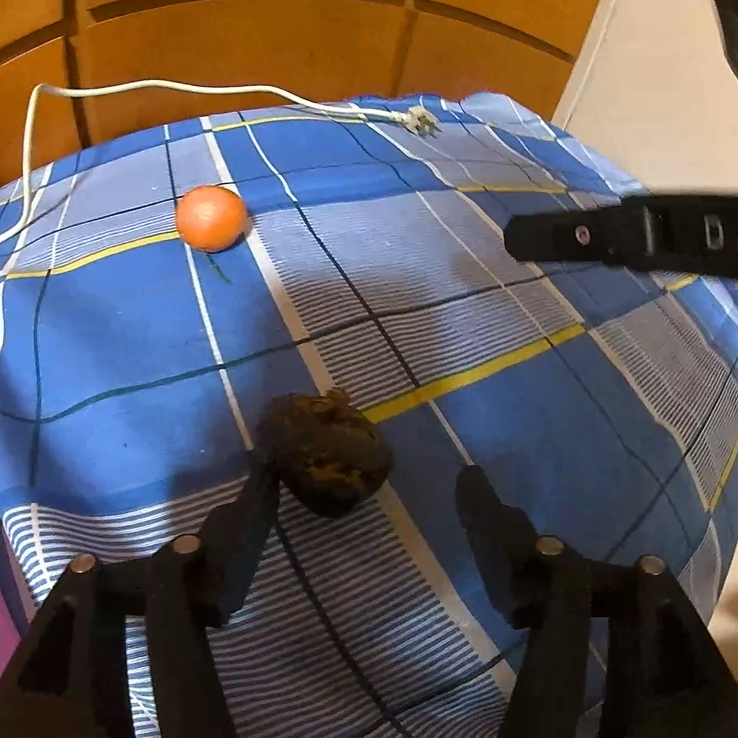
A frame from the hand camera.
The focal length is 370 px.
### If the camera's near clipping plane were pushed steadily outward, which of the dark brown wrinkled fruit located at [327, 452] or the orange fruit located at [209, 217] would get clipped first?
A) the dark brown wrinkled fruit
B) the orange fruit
A) the dark brown wrinkled fruit

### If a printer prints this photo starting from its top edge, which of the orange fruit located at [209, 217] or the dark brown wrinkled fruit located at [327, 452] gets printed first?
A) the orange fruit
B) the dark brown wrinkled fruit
A) the orange fruit

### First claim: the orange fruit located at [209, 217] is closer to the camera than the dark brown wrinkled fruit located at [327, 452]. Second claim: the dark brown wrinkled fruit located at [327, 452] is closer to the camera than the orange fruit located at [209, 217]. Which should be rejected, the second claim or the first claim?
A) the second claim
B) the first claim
B) the first claim

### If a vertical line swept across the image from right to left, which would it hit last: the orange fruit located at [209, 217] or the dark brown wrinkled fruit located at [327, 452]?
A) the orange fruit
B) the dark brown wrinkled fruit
A) the orange fruit

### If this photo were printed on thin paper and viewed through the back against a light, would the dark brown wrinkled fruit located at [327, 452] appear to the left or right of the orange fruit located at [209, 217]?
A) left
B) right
A) left

